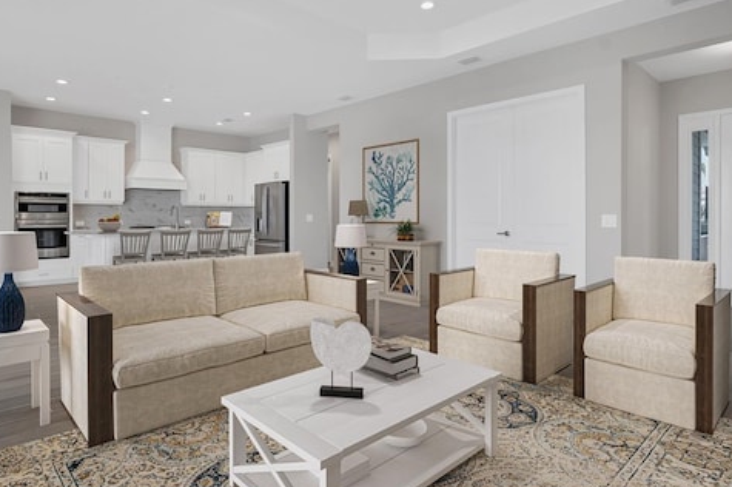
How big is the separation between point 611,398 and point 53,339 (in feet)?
13.9

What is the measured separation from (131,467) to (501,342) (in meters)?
2.26

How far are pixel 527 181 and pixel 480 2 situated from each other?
1877mm

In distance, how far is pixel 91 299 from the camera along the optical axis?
2508 mm

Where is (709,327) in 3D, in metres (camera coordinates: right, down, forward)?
(1.66, 0.40, 2.37)

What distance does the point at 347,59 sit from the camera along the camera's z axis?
4.93m

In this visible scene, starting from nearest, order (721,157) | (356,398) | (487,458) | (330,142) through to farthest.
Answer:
1. (356,398)
2. (487,458)
3. (721,157)
4. (330,142)

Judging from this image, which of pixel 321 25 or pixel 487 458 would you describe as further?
pixel 321 25

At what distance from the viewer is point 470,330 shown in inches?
128

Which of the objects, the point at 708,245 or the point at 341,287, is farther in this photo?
the point at 708,245

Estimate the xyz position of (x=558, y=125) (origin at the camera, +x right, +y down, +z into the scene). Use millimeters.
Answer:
(1912, -1193, 4651)

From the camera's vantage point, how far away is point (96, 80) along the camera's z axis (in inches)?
213

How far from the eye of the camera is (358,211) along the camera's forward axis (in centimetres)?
612

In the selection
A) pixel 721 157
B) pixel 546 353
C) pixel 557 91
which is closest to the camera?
pixel 546 353

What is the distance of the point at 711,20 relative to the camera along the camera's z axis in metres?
3.70

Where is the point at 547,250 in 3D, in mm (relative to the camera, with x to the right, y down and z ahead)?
(1834, 57, 4798)

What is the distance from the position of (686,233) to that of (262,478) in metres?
5.74

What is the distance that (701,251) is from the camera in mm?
5653

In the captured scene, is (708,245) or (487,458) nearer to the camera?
(487,458)

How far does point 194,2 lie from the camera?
11.1 ft

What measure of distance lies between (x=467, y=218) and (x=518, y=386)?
2.80 m

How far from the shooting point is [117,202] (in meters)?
7.68

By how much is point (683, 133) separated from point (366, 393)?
5618 mm
